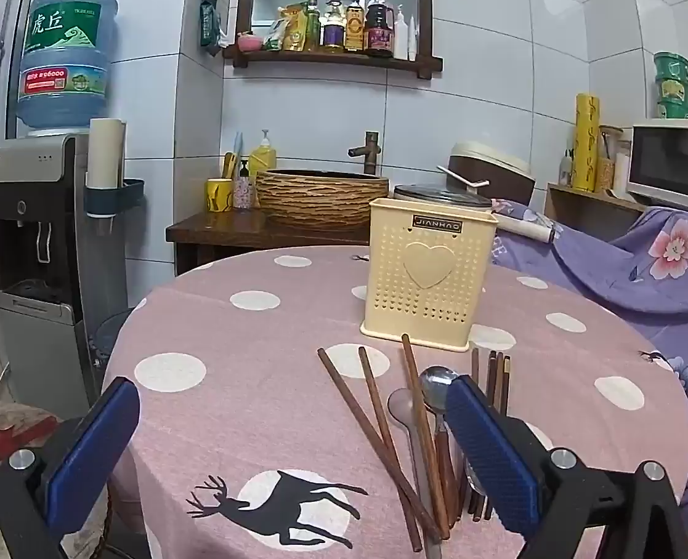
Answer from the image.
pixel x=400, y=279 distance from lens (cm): 42.5
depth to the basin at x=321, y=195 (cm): 92.9
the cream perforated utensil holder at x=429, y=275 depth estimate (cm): 41.4
